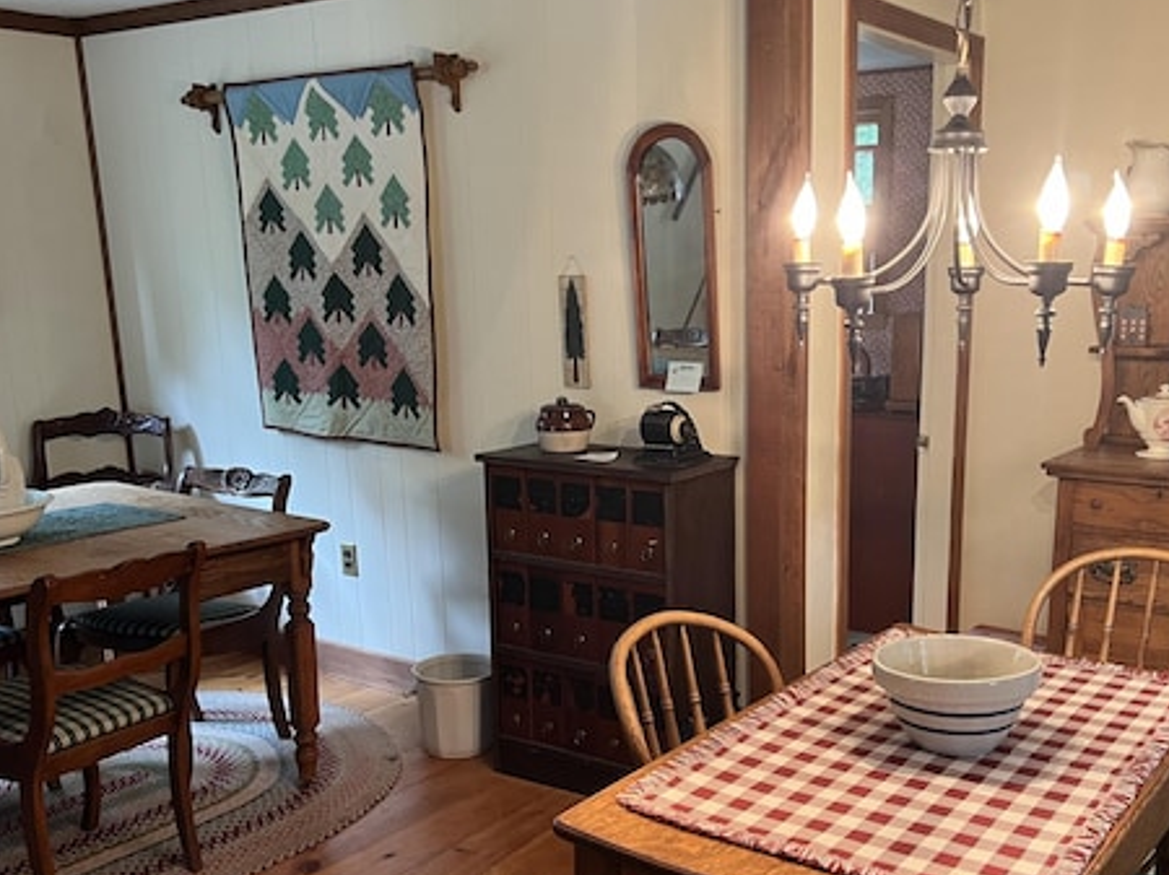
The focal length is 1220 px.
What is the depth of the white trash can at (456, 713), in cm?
365.4
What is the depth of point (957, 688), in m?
1.763
